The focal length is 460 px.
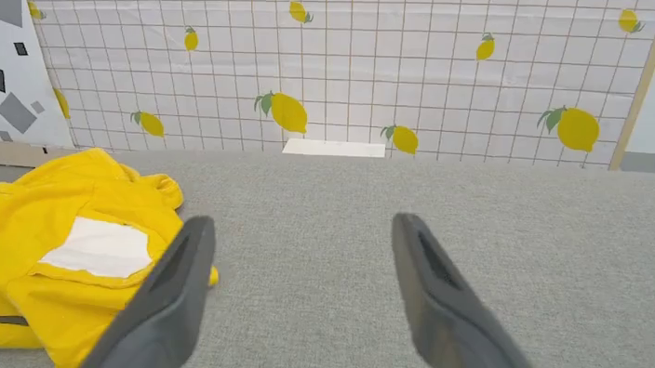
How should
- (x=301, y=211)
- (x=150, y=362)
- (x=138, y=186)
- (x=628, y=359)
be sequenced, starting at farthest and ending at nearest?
1. (x=301, y=211)
2. (x=138, y=186)
3. (x=628, y=359)
4. (x=150, y=362)

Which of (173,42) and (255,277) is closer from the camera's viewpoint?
(255,277)

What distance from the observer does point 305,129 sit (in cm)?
102.7

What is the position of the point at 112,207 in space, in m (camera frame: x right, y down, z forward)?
(-0.153, 0.016, 0.309)

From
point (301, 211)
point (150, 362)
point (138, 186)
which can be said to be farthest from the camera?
point (301, 211)

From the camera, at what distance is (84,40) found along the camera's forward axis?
97.5 cm

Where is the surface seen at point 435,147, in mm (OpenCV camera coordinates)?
(228, -79, 1004)

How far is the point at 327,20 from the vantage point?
0.902 metres

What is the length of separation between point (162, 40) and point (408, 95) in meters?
0.534

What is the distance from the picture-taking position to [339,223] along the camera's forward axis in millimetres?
371

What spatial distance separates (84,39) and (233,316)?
937 millimetres

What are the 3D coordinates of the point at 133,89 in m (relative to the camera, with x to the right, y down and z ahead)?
(-0.452, -0.221, 1.026)

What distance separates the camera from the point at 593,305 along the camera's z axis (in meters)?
0.298

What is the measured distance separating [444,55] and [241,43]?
40.7 cm

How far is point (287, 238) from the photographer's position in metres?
0.353

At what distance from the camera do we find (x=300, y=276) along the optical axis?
1.037 ft

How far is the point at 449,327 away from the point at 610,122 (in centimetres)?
101.9

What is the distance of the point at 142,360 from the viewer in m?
0.067

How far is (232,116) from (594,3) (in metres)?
0.730

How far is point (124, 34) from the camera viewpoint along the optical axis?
0.959 m

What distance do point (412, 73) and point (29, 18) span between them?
84.3 centimetres

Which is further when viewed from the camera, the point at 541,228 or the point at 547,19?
the point at 547,19

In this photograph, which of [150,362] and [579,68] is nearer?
[150,362]
